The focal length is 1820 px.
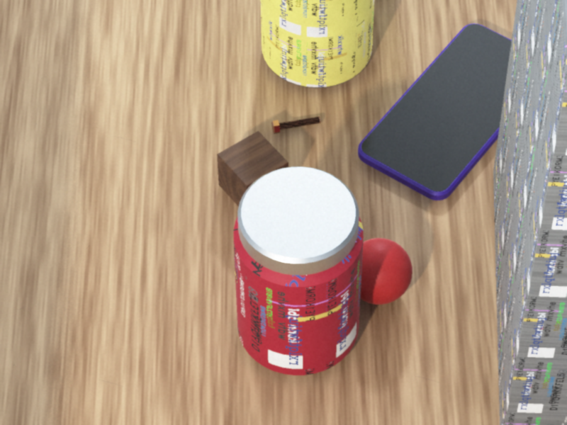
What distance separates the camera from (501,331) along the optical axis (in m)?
1.056

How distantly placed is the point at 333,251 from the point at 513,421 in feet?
0.466

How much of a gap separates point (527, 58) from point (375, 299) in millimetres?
193

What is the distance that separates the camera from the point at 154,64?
1.216 metres

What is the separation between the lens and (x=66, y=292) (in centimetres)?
110.4

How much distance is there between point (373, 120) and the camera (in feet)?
3.887

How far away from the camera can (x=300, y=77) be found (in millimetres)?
1191

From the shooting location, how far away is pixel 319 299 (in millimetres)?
1001

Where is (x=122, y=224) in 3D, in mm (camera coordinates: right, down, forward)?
(-101, 8, 1135)

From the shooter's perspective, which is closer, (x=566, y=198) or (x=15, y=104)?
(x=566, y=198)

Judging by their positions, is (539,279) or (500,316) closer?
(539,279)

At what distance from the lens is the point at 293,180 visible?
3.303 feet

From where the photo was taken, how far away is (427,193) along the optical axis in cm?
114.1

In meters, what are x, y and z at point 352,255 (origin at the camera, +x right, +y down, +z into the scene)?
(0.038, 0.024, 0.998)

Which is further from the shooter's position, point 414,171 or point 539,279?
point 414,171

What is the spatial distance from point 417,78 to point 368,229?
4.89 inches

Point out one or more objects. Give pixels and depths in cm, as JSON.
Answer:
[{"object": "ball", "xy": [384, 271], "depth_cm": 106.8}, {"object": "phone", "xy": [444, 116], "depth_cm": 117.6}]

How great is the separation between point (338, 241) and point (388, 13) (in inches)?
12.00
